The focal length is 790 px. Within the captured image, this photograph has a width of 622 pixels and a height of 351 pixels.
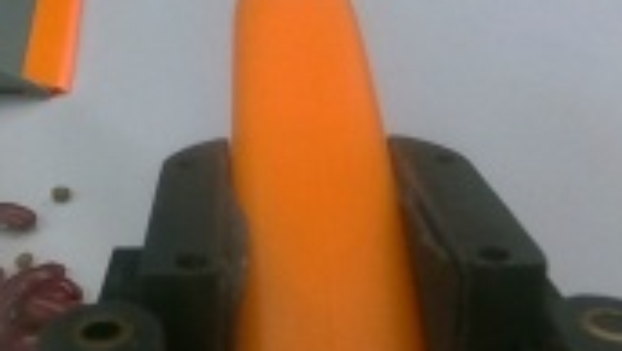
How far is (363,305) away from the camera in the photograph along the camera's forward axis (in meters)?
0.086

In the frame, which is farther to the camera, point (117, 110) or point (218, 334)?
point (117, 110)

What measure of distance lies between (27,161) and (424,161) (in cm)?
17.1

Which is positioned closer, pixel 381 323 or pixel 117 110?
pixel 381 323

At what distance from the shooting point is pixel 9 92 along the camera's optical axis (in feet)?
0.881

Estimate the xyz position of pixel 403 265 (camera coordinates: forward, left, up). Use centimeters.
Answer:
(9.2, -1.0, -1.0)

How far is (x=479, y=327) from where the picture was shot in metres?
0.078

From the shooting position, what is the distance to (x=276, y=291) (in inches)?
3.43

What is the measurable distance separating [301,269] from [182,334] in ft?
0.059

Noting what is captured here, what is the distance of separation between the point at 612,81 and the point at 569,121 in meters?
0.032

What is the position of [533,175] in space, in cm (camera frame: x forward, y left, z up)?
(24.6, -6.7, 0.0)

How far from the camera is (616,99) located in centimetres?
27.9

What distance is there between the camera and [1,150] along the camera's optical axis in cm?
24.4

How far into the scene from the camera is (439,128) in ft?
0.861

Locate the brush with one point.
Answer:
(312, 175)

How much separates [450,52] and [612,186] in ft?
0.273

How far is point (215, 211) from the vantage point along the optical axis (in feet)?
0.290

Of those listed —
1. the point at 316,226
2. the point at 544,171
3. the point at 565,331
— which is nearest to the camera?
the point at 565,331
